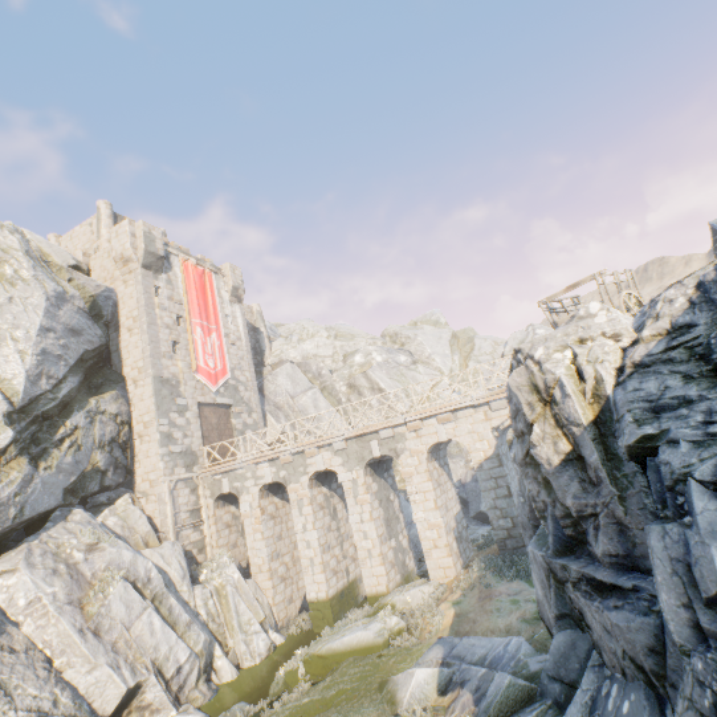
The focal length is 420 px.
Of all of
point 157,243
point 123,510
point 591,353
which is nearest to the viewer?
point 591,353

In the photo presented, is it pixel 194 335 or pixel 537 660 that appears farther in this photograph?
pixel 194 335

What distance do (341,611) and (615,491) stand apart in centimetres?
1656

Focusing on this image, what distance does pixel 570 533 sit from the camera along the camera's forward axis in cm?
905

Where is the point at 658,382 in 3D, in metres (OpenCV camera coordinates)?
(4.49, 0.36, 6.56)

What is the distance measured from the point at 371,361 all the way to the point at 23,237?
27035mm

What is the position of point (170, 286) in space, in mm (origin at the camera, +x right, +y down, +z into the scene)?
(-11531, -4366, 25394)

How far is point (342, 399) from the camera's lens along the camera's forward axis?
37588 mm

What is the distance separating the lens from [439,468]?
65.3ft

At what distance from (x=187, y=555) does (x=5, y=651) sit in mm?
8946

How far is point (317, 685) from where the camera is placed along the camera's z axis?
1258 centimetres

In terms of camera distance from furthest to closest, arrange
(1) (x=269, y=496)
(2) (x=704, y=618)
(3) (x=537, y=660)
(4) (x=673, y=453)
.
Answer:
(1) (x=269, y=496) > (3) (x=537, y=660) > (4) (x=673, y=453) > (2) (x=704, y=618)

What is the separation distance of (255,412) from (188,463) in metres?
7.14

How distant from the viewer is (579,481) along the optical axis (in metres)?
8.07

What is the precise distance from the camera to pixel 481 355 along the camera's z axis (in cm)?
4135

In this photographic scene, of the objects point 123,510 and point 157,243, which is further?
point 157,243

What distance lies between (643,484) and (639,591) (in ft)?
5.50

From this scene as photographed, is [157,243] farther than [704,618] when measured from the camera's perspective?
Yes

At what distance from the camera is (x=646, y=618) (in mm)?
6450

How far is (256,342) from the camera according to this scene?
37411 millimetres

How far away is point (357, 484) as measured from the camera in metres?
19.4

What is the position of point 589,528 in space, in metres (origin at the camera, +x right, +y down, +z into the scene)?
(4.25, 3.14, 8.06)

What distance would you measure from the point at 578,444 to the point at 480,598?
8.86 metres
